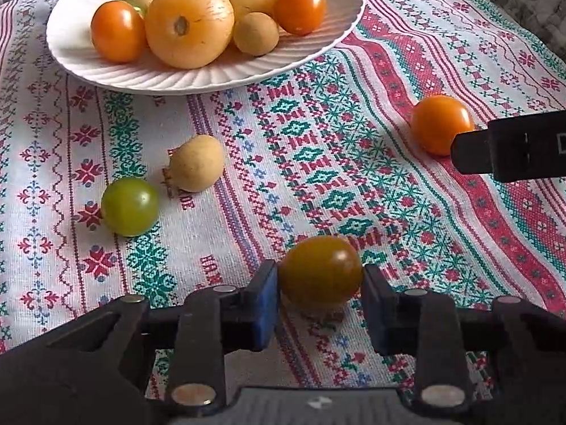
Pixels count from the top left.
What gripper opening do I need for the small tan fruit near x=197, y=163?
30 mm.
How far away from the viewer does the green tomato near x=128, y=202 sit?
171 mm.
